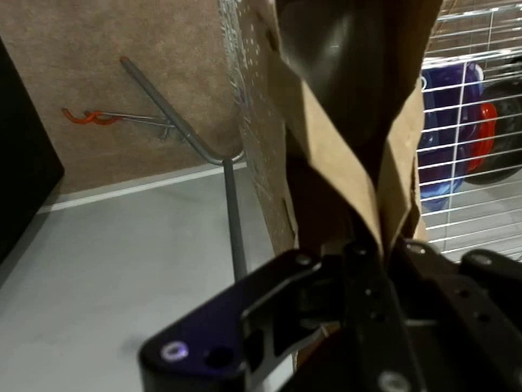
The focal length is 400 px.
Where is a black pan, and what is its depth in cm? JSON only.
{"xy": [517, 125], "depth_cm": 90.2}
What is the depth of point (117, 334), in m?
0.929
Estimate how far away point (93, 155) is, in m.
1.505
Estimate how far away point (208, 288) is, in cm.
101.2
